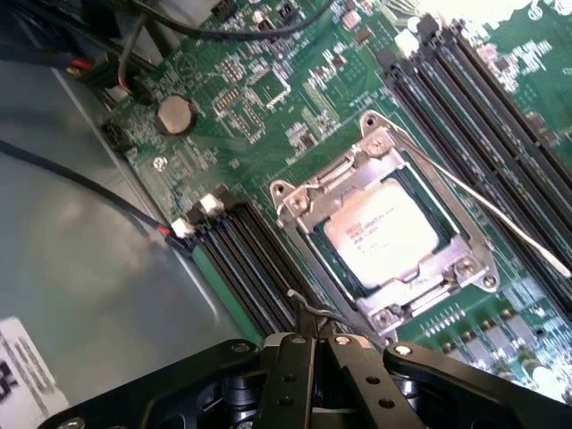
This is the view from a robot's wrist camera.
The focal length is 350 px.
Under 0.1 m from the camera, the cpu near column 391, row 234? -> Nope
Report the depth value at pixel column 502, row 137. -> 0.154 m
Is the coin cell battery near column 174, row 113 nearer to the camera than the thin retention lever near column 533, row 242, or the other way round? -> The thin retention lever
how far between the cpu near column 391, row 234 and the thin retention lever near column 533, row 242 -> 0.060 m
